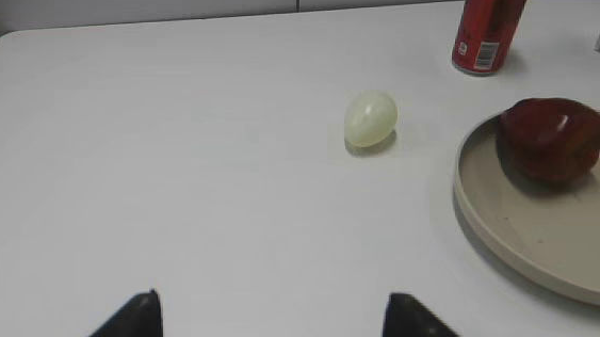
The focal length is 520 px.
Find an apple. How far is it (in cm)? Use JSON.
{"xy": [549, 140], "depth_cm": 38.3}
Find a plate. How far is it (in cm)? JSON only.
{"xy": [515, 235], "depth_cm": 39.2}
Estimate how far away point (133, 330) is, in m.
0.097
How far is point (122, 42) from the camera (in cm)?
62.6
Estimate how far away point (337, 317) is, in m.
0.357
